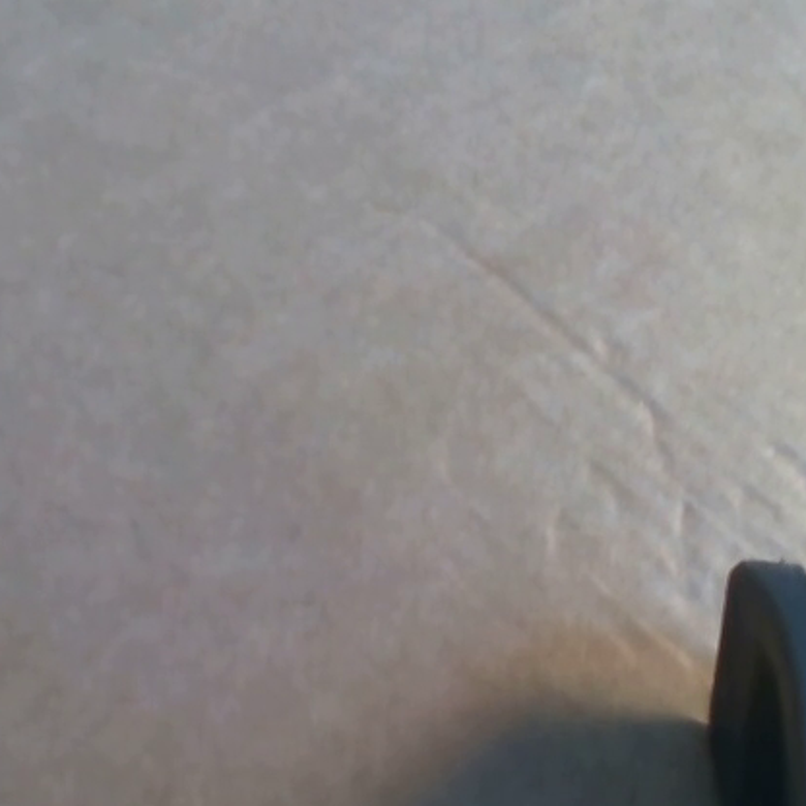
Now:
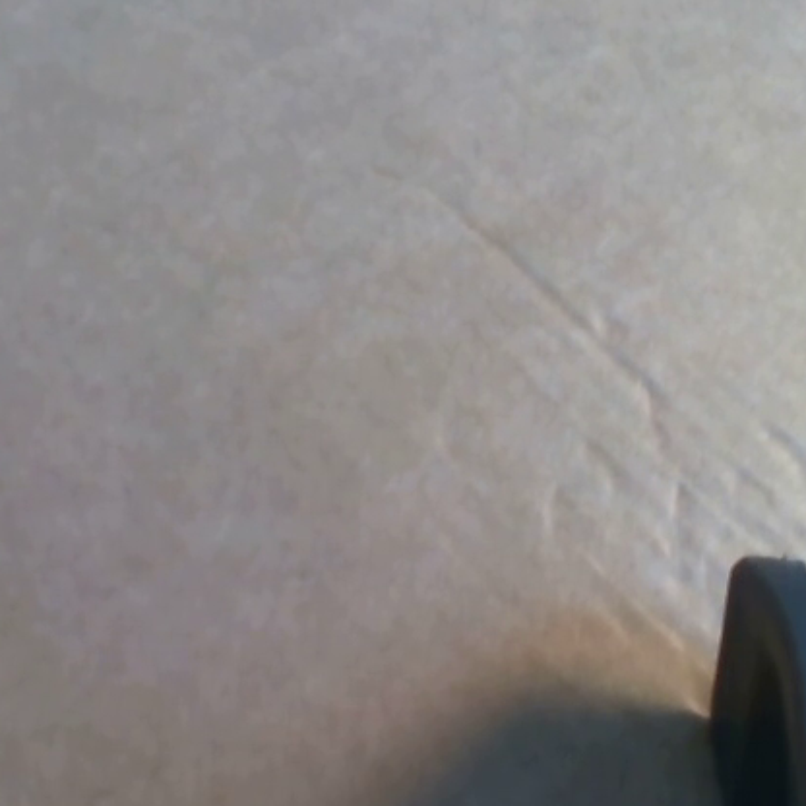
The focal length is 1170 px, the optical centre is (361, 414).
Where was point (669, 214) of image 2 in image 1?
[668, 237]
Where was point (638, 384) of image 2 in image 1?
[640, 405]
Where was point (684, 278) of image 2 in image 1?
[685, 299]
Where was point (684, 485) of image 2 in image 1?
[690, 503]
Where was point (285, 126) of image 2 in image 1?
[285, 167]
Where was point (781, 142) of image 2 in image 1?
[779, 163]
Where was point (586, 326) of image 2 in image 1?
[587, 349]
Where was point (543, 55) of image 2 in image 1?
[539, 88]
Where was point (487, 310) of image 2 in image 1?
[487, 338]
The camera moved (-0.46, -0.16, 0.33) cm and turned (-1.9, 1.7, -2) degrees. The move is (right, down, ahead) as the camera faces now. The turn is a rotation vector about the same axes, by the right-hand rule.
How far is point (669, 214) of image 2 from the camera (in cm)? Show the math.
In image 1: (668, 237)
Lens distortion: small
Without the rotation = (668, 237) rotated by (1.9, -1.7, 2) degrees = (639, 209)
Disparity in x = 639 - 669 = -30 px
Pixels from centre = 639 - 361 = 278 px
Depth = (focal length * move right - pixels from centre * move ahead) / disparity = (1170 * (-0.46) - 278 * 0.33) / (-30) = (-538.2 - 91.74) / (-30) = -629.94 / (-30) = 21.0 cm
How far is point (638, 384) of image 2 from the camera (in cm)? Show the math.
In image 1: (640, 405)
Lens distortion: small
Without the rotation = (640, 405) rotated by (1.9, -1.7, 2) degrees = (605, 375)
Disparity in x = 605 - 638 = -33 px
Pixels from centre = 605 - 361 = 244 px
Depth = (focal length * move right - pixels from centre * move ahead) / disparity = (1170 * (-0.46) - 244 * 0.33) / (-33) = (-538.2 - 80.52) / (-33) = -618.72 / (-33) = 18.7 cm
